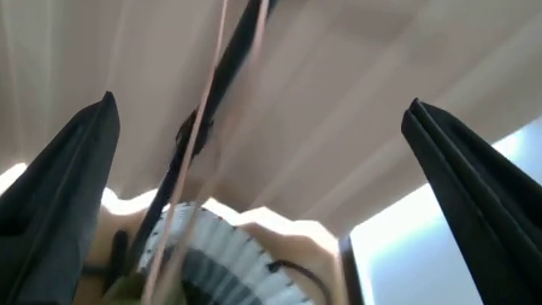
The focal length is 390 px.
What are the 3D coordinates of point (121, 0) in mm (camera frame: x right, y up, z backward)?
(-240, 243, -595)

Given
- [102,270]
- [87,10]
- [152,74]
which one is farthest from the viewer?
[102,270]

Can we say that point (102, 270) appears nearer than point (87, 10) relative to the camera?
No

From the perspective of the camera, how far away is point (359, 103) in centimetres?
89.4

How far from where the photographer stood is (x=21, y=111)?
0.778 m

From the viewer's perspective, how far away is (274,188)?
1.196 metres

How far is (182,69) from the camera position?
0.759m

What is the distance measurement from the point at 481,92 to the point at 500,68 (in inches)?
2.70

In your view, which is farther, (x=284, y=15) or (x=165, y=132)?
(x=165, y=132)

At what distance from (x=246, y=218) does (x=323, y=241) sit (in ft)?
0.941

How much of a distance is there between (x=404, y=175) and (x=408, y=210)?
0.123 m

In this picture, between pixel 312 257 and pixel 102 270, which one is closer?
pixel 102 270

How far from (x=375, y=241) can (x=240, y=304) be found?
0.519 metres

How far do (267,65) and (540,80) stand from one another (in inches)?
21.17

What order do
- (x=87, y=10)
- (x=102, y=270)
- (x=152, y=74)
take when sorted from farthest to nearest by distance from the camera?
(x=102, y=270) → (x=152, y=74) → (x=87, y=10)

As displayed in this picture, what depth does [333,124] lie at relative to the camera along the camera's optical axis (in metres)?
0.958

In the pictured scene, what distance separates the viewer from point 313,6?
0.710m

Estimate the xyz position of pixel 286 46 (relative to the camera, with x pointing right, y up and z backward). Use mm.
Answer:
(30, 213, -783)

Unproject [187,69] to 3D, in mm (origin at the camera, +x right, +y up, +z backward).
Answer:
(-167, 166, -763)

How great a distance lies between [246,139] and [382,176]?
400 millimetres

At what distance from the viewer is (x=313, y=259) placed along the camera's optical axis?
1320 millimetres

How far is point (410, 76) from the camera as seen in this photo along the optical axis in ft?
2.720

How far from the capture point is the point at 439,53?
0.783 meters
